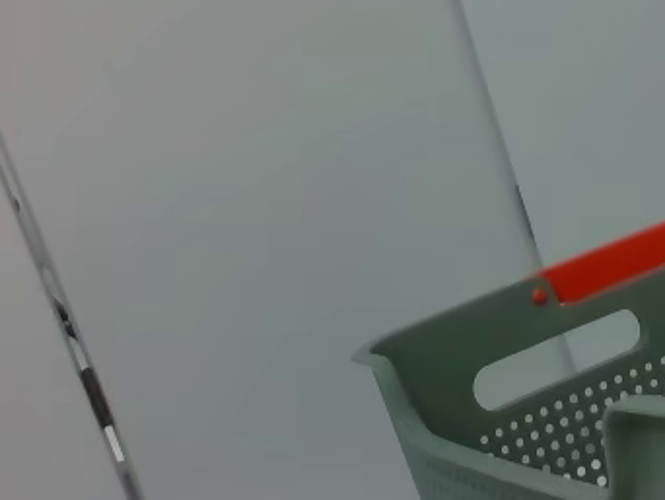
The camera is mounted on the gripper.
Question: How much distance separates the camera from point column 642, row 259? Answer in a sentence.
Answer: Relative to the camera, point column 642, row 259 sits at a depth of 67.5 cm.

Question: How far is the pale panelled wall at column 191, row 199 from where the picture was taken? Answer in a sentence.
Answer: From the viewpoint of this photo, the pale panelled wall at column 191, row 199 is 85.3 cm away.

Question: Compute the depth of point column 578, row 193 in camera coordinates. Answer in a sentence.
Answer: From the viewpoint of this photo, point column 578, row 193 is 85.4 cm away.

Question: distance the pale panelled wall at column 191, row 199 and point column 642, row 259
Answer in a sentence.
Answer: Measured point to point, the pale panelled wall at column 191, row 199 and point column 642, row 259 are 33.5 cm apart.

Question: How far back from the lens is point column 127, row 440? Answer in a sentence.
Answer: The z-distance from the camera to point column 127, row 440 is 83.4 cm.

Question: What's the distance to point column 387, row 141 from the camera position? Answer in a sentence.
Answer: From the lens, point column 387, row 141 is about 89.8 cm away.

